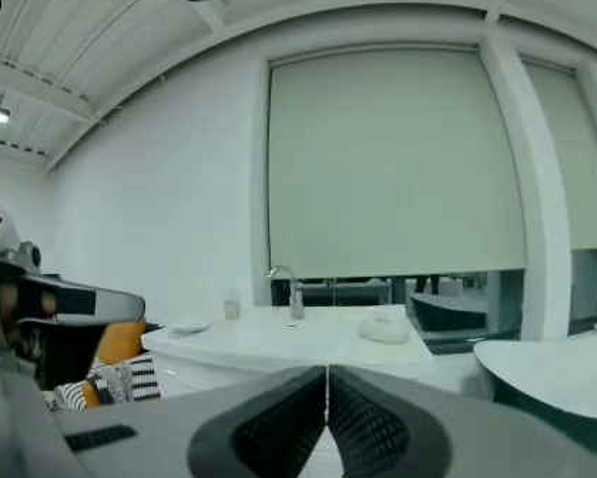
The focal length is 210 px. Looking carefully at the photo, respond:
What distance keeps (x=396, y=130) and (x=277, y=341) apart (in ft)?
4.289

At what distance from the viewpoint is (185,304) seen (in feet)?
4.212

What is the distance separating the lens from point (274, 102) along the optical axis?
1.431 metres

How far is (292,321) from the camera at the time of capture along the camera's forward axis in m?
0.974

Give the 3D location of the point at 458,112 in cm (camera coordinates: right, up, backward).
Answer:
(97.6, 83.7, -105.6)

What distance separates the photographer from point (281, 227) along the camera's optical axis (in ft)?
4.350

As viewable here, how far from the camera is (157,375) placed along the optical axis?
737mm

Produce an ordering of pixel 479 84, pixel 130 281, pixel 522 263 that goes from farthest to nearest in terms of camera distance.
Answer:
pixel 130 281
pixel 479 84
pixel 522 263

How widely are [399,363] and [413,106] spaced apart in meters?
1.431

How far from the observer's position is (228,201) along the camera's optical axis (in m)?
1.245

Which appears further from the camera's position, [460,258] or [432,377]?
[460,258]

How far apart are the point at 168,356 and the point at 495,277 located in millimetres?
2000

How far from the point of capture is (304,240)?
50.24 inches

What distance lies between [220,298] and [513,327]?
6.824 ft

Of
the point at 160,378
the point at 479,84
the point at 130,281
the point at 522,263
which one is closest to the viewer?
the point at 160,378

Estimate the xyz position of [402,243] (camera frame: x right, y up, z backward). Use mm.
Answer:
(573, -18, -1107)

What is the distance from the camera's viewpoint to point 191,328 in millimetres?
834

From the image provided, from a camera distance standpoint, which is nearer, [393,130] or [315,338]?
[315,338]

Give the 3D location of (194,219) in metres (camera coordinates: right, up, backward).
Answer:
(-0.650, 0.130, -1.311)

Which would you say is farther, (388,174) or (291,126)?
(291,126)

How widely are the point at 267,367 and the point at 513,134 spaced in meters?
1.784

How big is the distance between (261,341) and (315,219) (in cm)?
75.5

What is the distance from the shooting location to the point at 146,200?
148.6 cm
